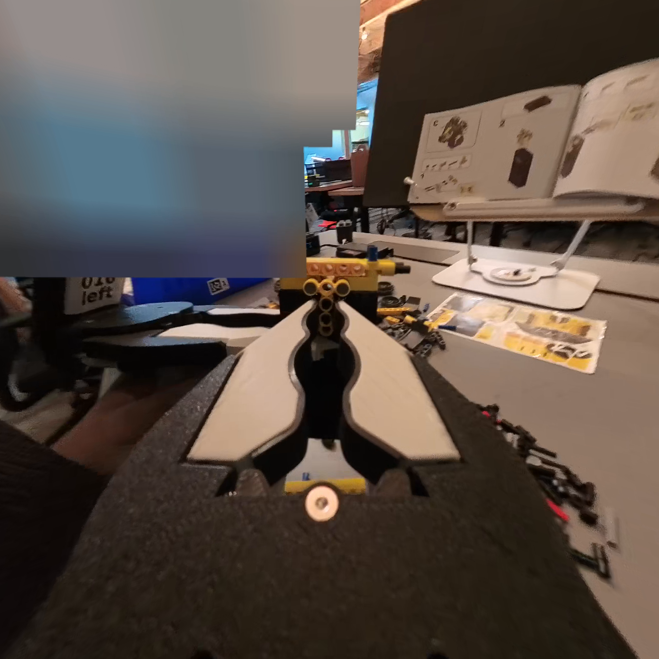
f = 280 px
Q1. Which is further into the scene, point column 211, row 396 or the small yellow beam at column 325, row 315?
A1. the small yellow beam at column 325, row 315

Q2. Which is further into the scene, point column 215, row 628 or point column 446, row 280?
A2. point column 446, row 280

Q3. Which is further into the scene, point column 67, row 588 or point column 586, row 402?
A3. point column 586, row 402

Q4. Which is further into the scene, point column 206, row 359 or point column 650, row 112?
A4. point column 650, row 112

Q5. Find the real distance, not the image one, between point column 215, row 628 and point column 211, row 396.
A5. 2.0 inches

